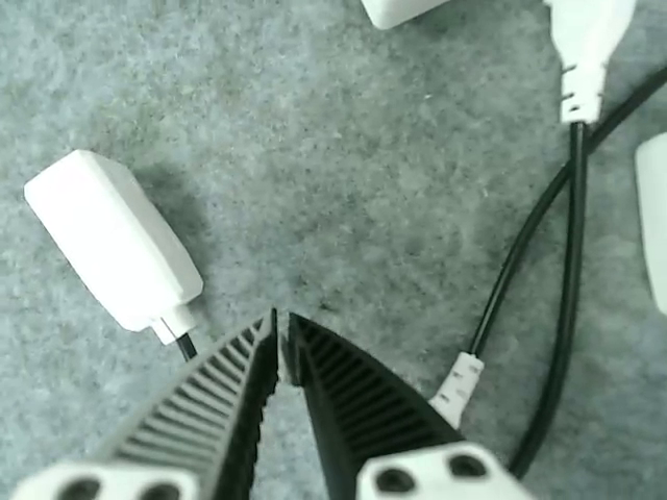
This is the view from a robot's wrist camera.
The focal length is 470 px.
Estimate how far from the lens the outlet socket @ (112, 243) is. Approximately 125 millimeters.
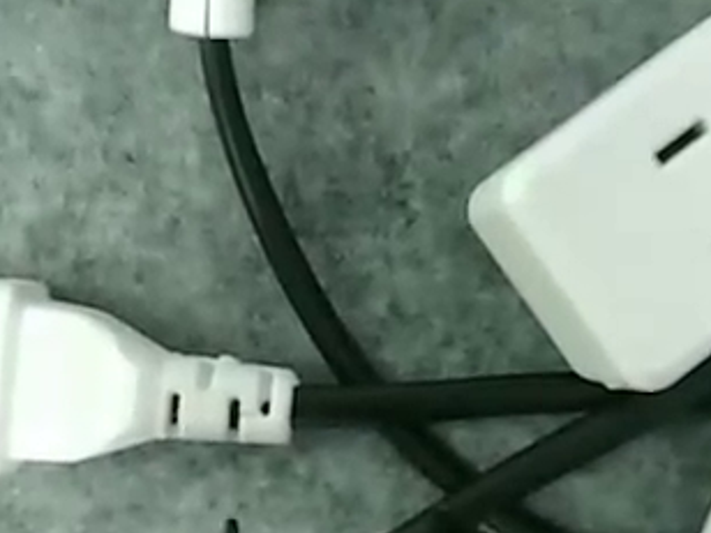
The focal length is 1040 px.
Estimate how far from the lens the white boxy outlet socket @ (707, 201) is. Approximately 115 millimeters.
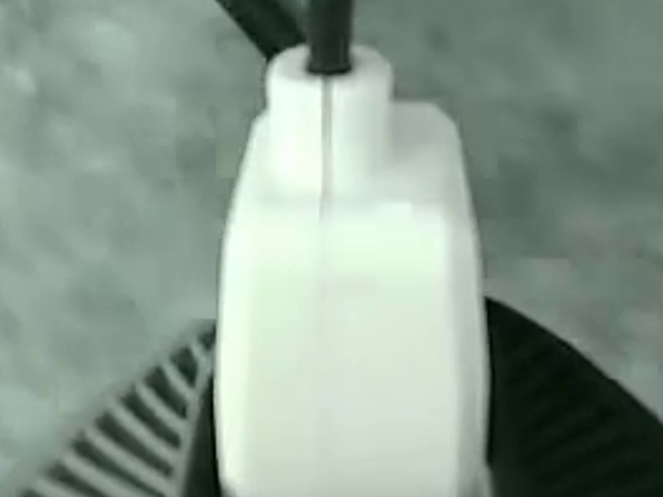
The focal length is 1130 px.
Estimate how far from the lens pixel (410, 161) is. Approximately 105 millimeters.
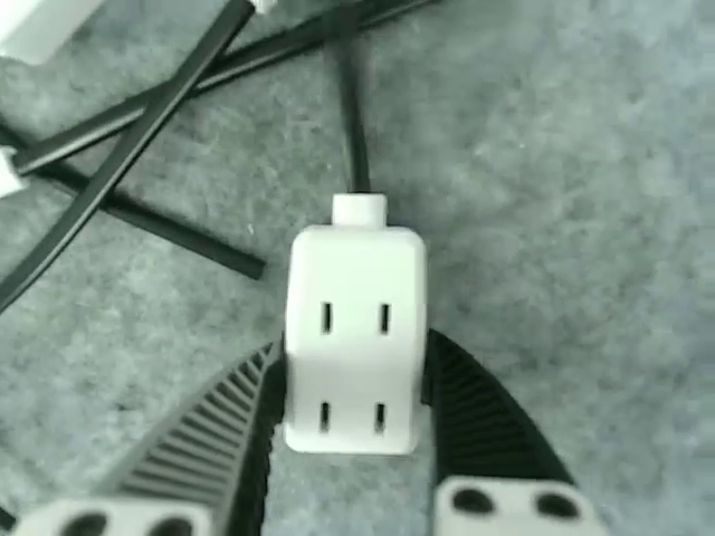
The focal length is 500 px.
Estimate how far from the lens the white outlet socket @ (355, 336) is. Approximately 107 millimeters.
